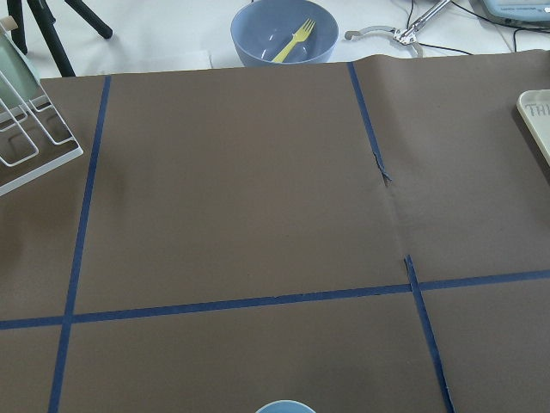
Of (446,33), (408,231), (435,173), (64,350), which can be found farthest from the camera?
(446,33)

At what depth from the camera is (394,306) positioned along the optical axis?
18.10 inches

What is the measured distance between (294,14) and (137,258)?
0.568 m

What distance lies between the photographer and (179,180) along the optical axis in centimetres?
54.3

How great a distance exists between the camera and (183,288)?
46.7 cm

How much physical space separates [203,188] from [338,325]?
0.813ft

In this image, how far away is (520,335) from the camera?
0.446 m

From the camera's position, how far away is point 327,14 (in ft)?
2.454

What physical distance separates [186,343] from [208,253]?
10.8 cm

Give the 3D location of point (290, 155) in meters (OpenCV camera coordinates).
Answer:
(0.022, -0.076, 0.569)

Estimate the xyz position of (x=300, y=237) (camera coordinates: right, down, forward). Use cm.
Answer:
(3.1, 3.7, 50.3)

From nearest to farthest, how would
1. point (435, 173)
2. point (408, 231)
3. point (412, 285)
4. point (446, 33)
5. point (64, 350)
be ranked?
point (64, 350)
point (412, 285)
point (408, 231)
point (435, 173)
point (446, 33)

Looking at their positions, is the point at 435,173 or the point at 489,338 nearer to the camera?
the point at 489,338

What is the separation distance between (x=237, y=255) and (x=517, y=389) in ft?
1.102

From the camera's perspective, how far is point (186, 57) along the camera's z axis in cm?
82.0

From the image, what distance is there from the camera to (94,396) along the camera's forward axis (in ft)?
1.336

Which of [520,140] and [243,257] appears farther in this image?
[520,140]

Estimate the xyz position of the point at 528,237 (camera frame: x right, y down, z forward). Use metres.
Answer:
(0.322, 0.037, 0.509)

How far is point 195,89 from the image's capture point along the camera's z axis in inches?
24.83

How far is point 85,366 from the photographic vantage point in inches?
16.58

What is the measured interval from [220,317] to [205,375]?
62mm

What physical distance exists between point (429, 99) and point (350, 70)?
13.4cm

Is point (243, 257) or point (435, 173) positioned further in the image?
point (435, 173)
